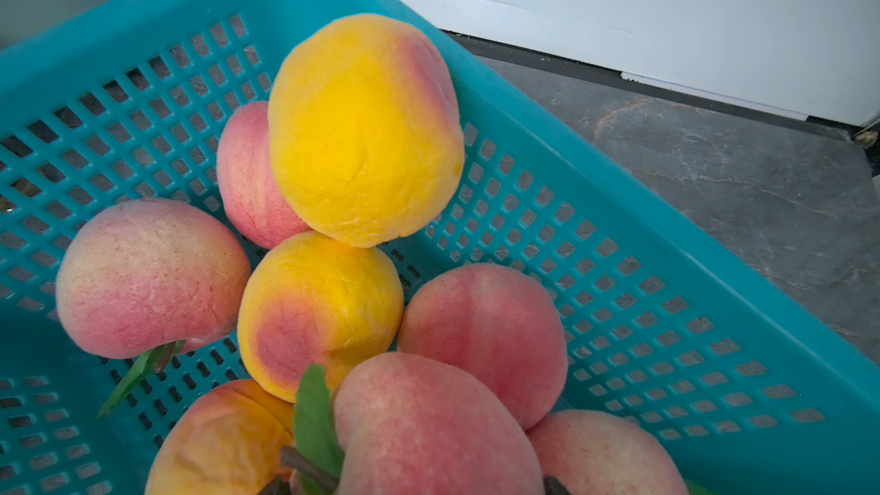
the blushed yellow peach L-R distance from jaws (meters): 0.037 left
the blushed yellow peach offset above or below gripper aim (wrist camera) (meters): 0.018 up
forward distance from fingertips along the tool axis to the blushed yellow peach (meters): 0.045
